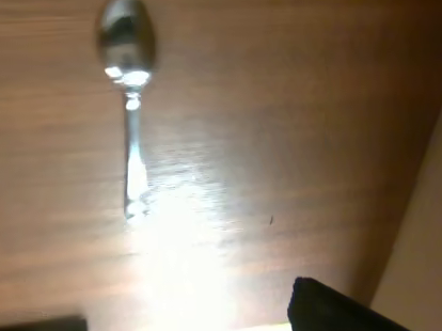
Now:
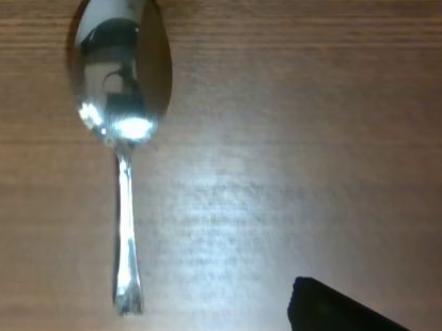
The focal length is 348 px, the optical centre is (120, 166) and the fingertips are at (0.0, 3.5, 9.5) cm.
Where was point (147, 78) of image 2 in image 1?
[143, 48]
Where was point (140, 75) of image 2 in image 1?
[138, 48]
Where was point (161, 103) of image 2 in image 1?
[153, 61]
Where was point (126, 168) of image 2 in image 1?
[135, 105]
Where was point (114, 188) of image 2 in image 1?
[121, 122]
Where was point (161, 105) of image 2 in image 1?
[153, 63]
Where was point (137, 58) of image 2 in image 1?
[137, 39]
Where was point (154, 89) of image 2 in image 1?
[146, 54]
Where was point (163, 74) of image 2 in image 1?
[151, 45]
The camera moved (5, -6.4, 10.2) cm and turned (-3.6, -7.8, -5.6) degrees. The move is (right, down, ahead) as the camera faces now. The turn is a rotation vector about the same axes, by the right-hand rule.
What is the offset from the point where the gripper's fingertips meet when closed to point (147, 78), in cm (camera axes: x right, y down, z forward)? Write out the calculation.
In image 1: (143, 48)
Lens distortion: small
With the camera's turn undone = (143, 48) rotated by (3.6, 7.8, 5.6) degrees = (206, 26)
Parallax in x = 206 - 147 = 59 px
Pixels from centre = 206 - 120 = 86 px
Depth = (focal length * move right - pixels from centre * move ahead) / parallax = (348 * 5 - 86 * 10.2) / 59 = (1740 - 877.2) / 59 = 862.8 / 59 = 14.6 cm
Right of the camera = (x - centre x) * depth / focal length = (147 - 120) * 14.6 / 348 = 1.1 cm
Down from the camera = (y - centre y) * depth / focal length = (78 - 166) * 14.6 / 348 = -3.7 cm
Offset = (right, down, depth) - fingertips = (1.1, -3.7, 14.6) - (0.0, 3.5, 9.5) = (1.1, -7.2, 5.1) cm
Between the fingers? no
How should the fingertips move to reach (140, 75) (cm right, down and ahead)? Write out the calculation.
In image 1: (138, 48)
Lens distortion: small
With the camera's turn undone = (138, 48) rotated by (3.6, 7.8, 5.6) degrees = (200, 25)
Parallax in x = 200 - 140 = 60 px
Pixels from centre = 200 - 120 = 80 px
Depth = (focal length * move right - pixels from centre * move ahead) / parallax = (348 * 5 - 80 * 10.2) / 60 = (1740 - 816) / 60 = 924 / 60 = 15.4 cm
Right of the camera = (x - centre x) * depth / focal length = (140 - 120) * 15.4 / 348 = 0.9 cm
Down from the camera = (y - centre y) * depth / focal length = (75 - 166) * 15.4 / 348 = -4.0 cm
Offset = (right, down, depth) - fingertips = (0.9, -4.0, 15.4) - (0.0, 3.5, 9.5) = (0.9, -7.5, 5.9) cm
Between the fingers? no
